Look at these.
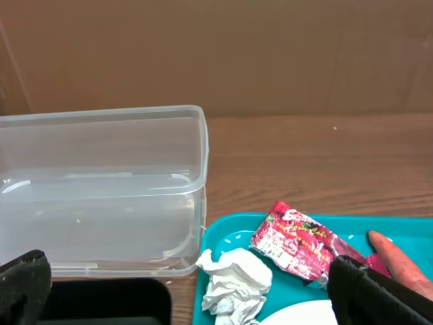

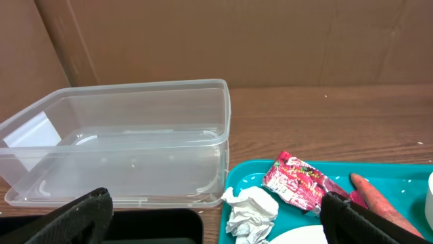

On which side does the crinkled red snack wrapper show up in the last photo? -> right
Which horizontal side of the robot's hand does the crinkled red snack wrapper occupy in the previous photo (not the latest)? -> right
